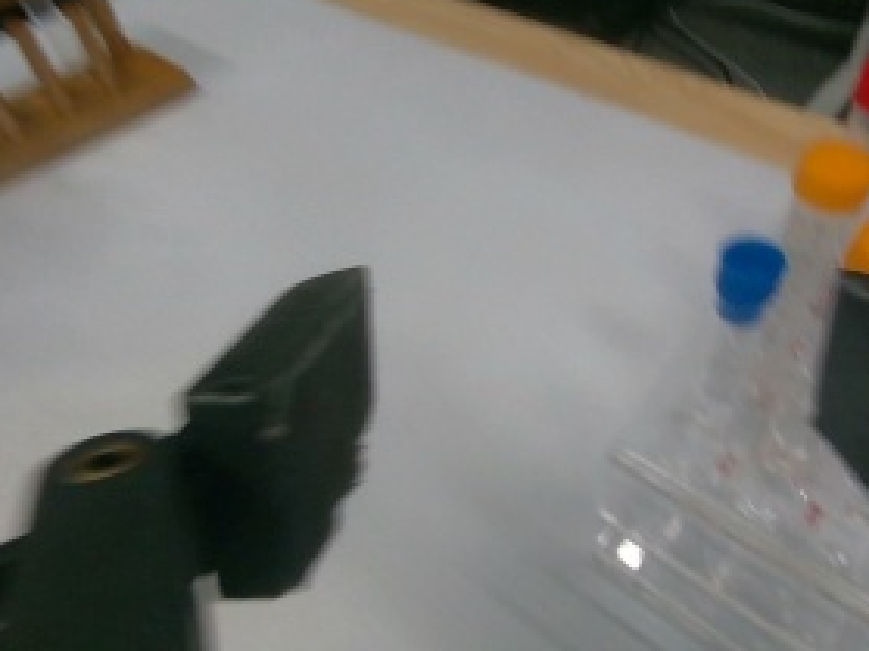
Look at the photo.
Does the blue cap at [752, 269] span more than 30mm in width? No.
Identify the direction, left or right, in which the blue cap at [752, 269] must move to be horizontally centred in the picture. Left.
